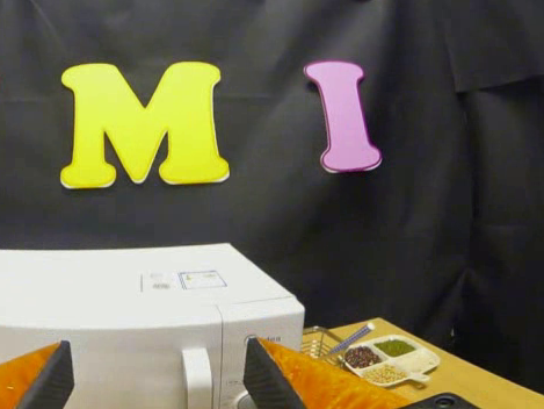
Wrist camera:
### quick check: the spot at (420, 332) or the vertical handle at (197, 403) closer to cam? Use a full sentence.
The nearer to the camera, of the spot at (420, 332) and the vertical handle at (197, 403), is the vertical handle at (197, 403).

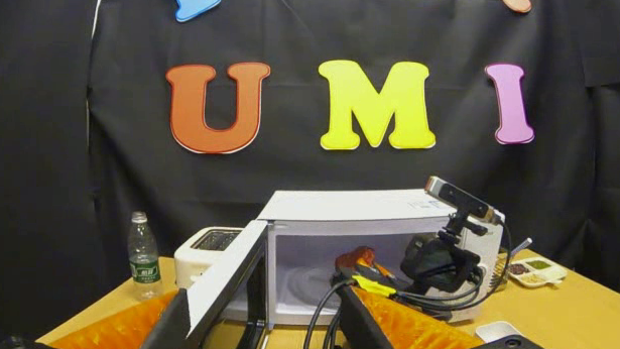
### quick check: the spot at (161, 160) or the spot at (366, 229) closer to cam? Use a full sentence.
The nearer to the camera, of the spot at (161, 160) and the spot at (366, 229), is the spot at (366, 229).

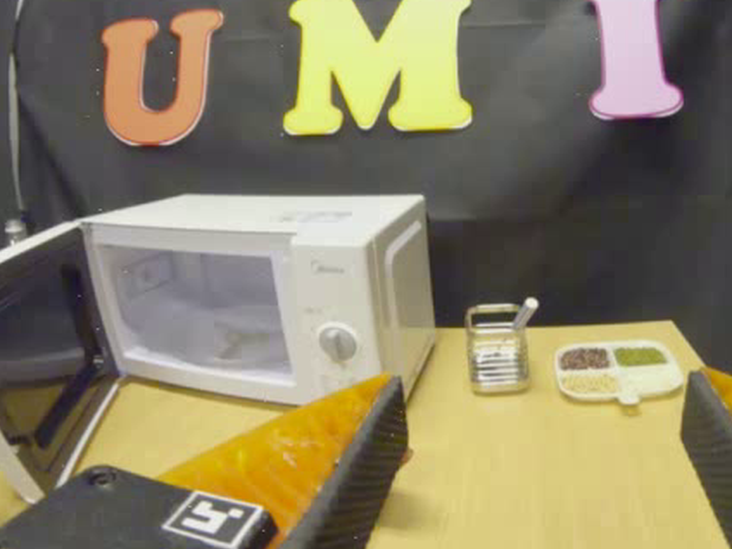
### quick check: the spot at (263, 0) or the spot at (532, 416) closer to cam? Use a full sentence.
The nearer to the camera, of the spot at (263, 0) and the spot at (532, 416), is the spot at (532, 416).

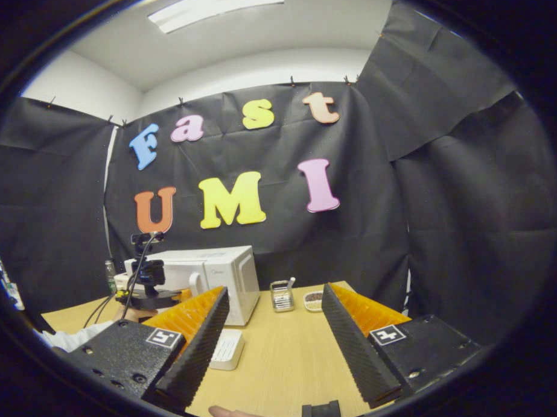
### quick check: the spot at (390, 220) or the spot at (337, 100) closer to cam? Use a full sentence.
The nearer to the camera, of the spot at (390, 220) and the spot at (337, 100), is the spot at (390, 220).

